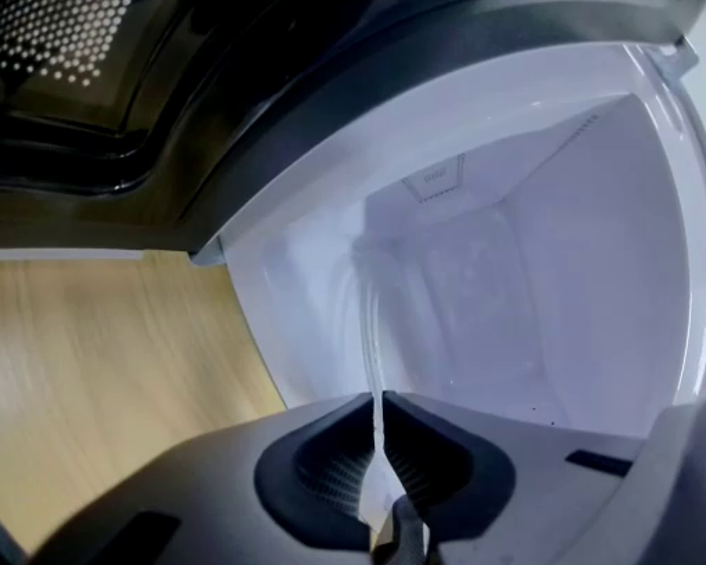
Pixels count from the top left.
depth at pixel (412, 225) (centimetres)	28.8
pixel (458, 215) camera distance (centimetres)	27.6
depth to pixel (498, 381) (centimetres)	26.2
